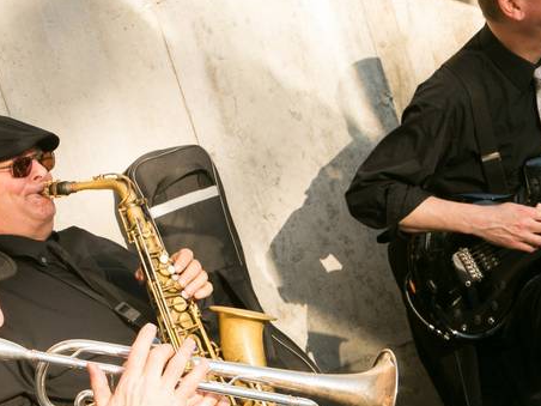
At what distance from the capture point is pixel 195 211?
349cm

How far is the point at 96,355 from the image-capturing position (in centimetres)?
277

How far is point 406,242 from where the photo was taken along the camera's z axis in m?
3.36

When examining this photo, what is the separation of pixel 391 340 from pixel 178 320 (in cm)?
109

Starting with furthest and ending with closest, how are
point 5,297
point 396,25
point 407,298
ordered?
point 396,25, point 407,298, point 5,297

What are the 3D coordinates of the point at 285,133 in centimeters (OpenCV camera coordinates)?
(5, -23, 370)

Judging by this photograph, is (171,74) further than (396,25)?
No

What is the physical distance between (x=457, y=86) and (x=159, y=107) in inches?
37.3

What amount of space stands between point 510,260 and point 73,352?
1.29m

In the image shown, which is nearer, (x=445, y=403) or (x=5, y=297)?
(x=5, y=297)

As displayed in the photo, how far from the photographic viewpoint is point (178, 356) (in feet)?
6.85

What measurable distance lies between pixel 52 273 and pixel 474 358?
1.25 meters

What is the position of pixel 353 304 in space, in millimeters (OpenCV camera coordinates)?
(282, 345, 3813)

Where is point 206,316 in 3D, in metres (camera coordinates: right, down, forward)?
(-0.18, 0.32, 3.13)

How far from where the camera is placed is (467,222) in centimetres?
311

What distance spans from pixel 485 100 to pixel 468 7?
8.24ft

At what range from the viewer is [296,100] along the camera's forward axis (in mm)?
3699

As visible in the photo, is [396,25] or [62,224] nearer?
[62,224]

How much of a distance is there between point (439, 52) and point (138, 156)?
8.37 feet

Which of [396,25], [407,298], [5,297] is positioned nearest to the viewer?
[5,297]

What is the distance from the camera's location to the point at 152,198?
3.43m

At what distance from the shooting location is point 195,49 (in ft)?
11.9

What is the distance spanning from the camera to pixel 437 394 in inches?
153
